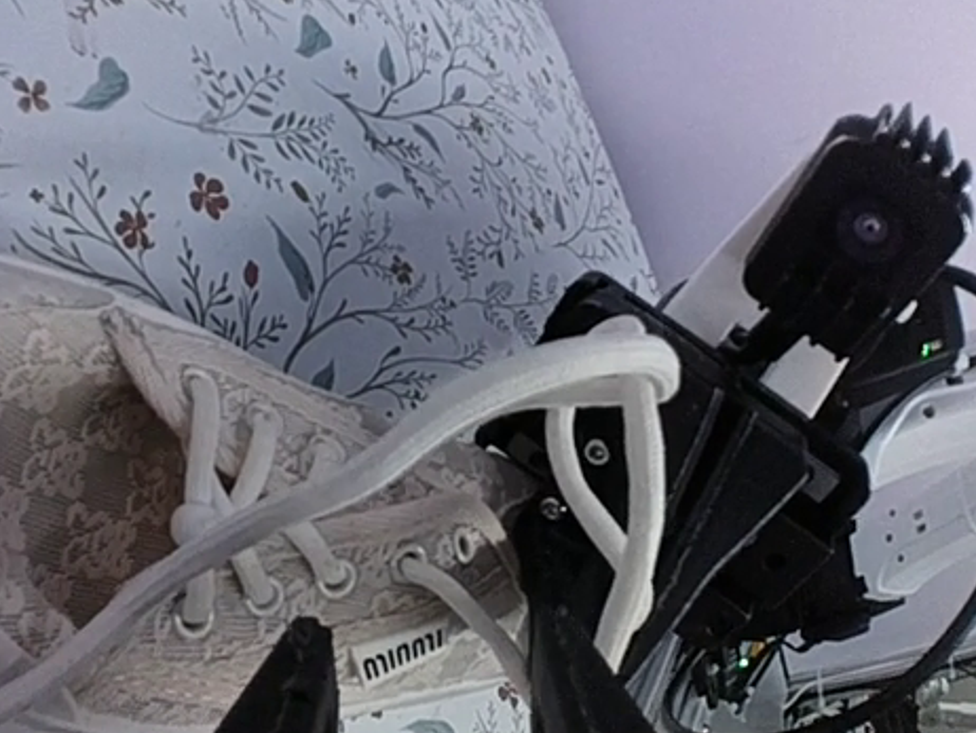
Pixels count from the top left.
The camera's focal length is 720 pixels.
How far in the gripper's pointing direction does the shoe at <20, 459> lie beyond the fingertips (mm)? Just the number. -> 24
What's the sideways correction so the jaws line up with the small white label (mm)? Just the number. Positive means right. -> -11
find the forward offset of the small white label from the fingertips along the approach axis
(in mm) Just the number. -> 29
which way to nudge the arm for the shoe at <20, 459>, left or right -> left
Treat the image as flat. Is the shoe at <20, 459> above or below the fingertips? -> above
